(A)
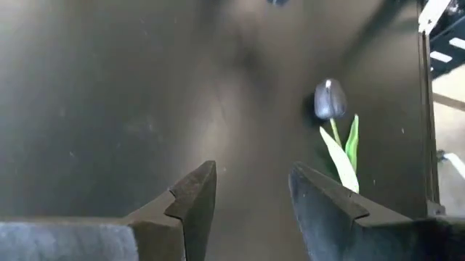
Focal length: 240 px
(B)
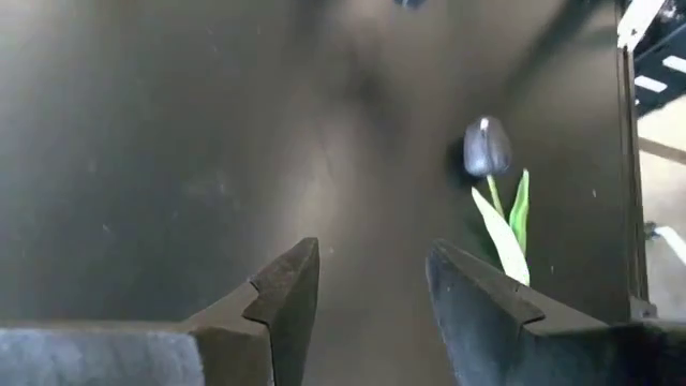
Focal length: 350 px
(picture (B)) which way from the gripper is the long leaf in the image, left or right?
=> Right
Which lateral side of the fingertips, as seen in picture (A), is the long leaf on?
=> Right
